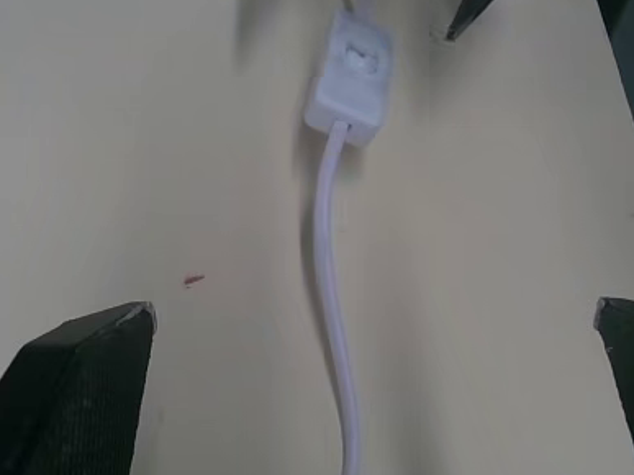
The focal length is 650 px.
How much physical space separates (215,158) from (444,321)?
9.9 centimetres

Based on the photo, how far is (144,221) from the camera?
0.716ft

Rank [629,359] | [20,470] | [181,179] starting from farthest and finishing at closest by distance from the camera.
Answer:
[181,179] → [629,359] → [20,470]

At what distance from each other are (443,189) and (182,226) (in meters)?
0.09

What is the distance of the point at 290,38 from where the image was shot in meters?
0.27

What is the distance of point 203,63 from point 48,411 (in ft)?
0.70

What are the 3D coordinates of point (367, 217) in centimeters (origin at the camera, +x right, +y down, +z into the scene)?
(1.8, -0.7, 22.4)

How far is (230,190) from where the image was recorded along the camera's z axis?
8.93 inches

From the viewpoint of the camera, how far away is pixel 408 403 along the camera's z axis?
0.619 feet

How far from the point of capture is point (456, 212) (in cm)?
22.7

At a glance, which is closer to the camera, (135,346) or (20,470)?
(20,470)

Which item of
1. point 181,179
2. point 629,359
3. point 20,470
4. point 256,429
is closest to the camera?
point 20,470

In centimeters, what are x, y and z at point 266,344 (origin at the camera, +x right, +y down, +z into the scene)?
(-1.5, 3.3, 19.6)

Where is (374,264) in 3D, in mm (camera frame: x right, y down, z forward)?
(19, 9, 214)

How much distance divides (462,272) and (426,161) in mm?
47

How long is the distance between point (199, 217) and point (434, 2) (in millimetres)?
148

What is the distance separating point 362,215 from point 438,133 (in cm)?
4.9

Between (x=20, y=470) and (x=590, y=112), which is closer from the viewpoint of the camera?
(x=20, y=470)

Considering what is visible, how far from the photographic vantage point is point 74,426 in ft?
0.23

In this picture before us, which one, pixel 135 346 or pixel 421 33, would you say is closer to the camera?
pixel 135 346

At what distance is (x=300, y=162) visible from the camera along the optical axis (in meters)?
0.23

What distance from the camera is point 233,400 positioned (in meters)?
0.19

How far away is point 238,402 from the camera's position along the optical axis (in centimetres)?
18.6
